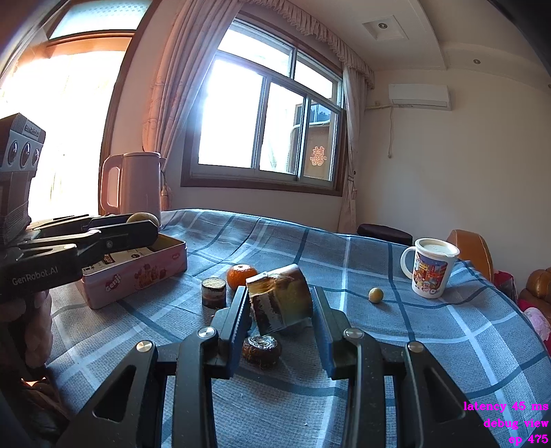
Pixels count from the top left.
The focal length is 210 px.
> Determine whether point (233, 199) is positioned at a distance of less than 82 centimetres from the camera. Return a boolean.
false
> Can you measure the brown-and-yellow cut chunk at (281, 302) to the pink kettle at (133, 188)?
Close to 56.1 centimetres.
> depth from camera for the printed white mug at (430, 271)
Looks like 30.6 centimetres.
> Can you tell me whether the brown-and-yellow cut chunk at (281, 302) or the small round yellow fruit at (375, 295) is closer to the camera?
The closer one is the brown-and-yellow cut chunk.
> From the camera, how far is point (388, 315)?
Depth: 26.7 centimetres.
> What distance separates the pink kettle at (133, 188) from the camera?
I'd estimate 46.3 centimetres.
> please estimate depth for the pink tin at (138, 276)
Estimated at 25.3 centimetres.
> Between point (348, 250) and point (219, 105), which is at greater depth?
Farther: point (219, 105)
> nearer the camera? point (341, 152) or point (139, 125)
Point (139, 125), I think.
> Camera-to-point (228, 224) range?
Estimated at 55.0 centimetres.
